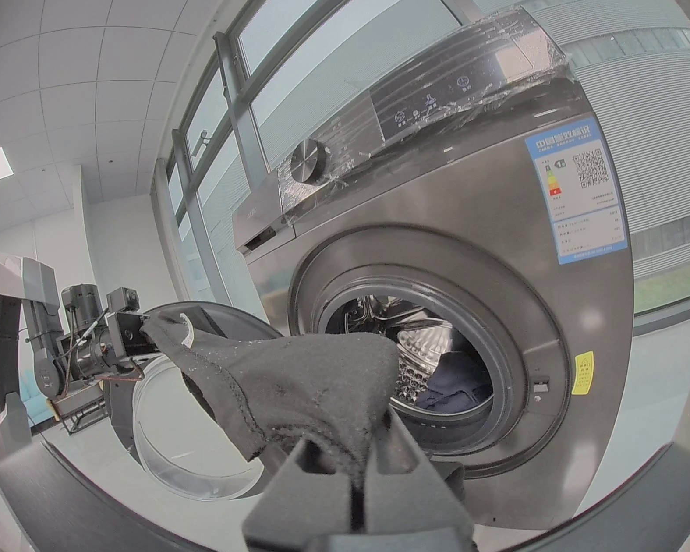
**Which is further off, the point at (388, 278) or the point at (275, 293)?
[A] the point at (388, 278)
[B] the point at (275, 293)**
B

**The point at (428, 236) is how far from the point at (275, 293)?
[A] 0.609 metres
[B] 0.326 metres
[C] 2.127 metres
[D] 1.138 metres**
B

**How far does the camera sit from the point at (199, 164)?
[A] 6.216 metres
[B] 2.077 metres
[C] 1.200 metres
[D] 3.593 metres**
B

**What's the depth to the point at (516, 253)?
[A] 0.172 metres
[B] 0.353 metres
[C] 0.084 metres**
A

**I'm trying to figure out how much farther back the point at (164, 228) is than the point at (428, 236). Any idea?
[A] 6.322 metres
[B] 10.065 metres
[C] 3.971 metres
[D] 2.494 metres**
D

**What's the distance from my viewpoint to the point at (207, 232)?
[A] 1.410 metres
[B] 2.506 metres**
B

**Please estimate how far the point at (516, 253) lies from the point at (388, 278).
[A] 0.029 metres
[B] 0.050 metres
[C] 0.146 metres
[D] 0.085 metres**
C

